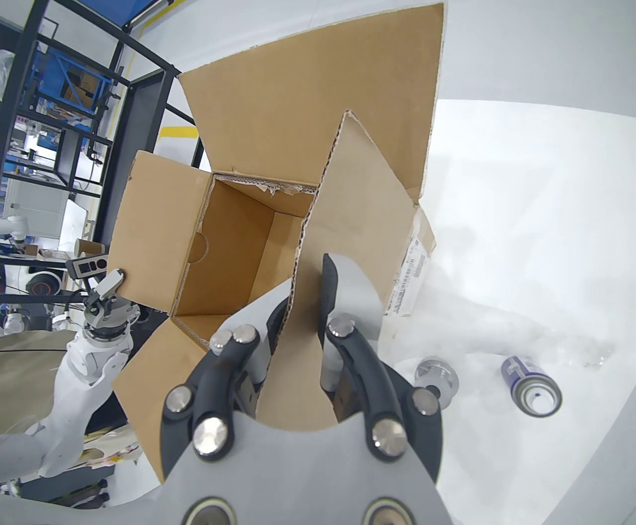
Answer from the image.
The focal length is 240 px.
Comparing how far the surface at 198,498 and the surface at 516,462 are from the camera, the nearer is the surface at 198,498.
The distance from the camera to the surface at 570,350 comes out to 0.280 meters.
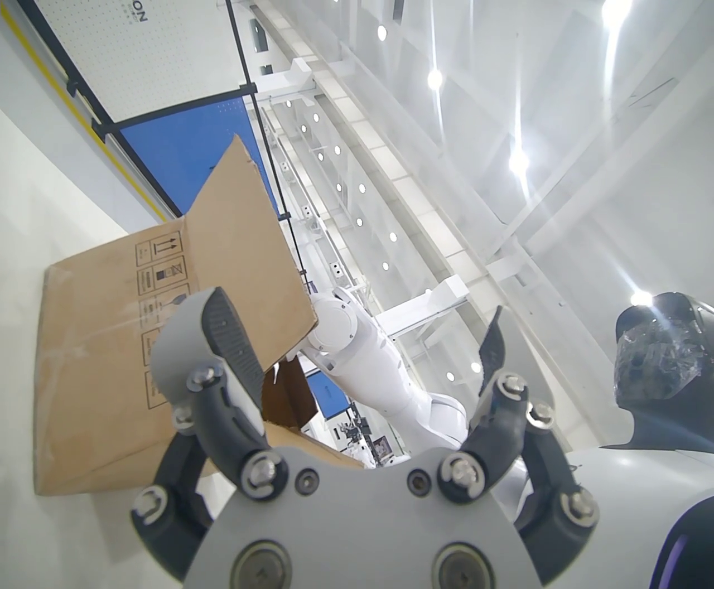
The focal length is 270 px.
Comparing how far the surface at 561,35 and the surface at 472,85 are from the camera, the nearer is the surface at 561,35.
The distance from the camera to the surface at 528,112 comes out to 5.216 meters.
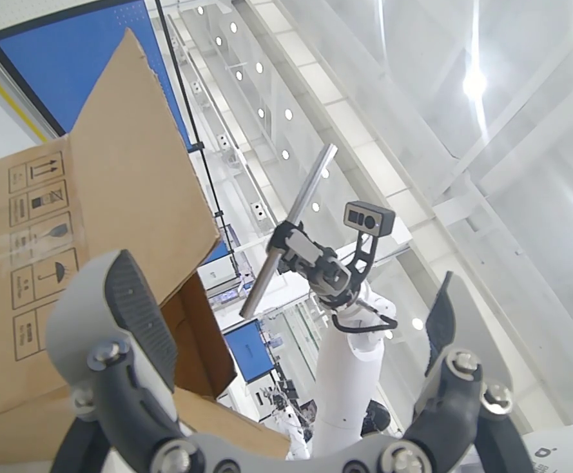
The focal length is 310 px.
Comparing how far the surface at 347,104 and the surface at 497,319 are from the camera, the nearer is the surface at 497,319.
The distance from the camera to the surface at 462,229 comes out to 6.858 meters.
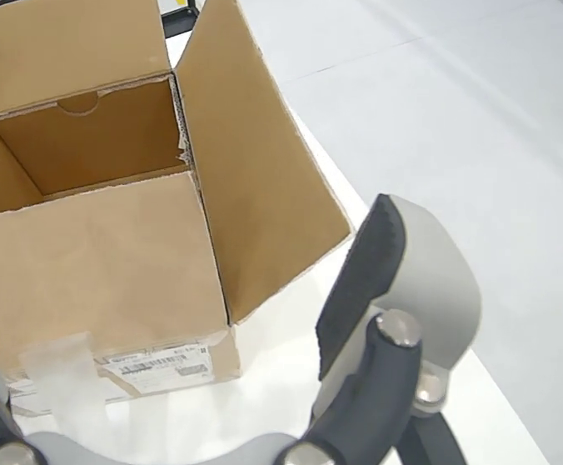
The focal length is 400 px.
Comparing how far the surface at 148,460 and the surface at 445,343 are from the camera, the nearer is the surface at 445,343.
The distance from the camera to the surface at 379,56 comes out to 1.570 meters.
